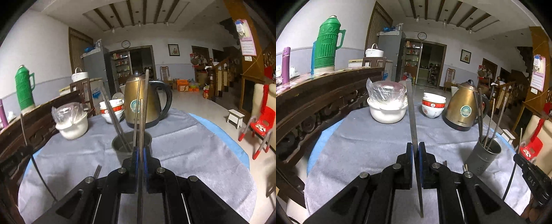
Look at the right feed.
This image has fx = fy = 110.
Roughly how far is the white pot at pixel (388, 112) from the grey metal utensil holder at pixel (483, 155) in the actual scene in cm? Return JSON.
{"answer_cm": 33.8}
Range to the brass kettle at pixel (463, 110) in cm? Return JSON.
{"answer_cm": 42.4}
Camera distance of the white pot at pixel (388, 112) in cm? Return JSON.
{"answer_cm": 38.1}
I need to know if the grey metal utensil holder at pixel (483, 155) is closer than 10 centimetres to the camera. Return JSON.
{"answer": false}
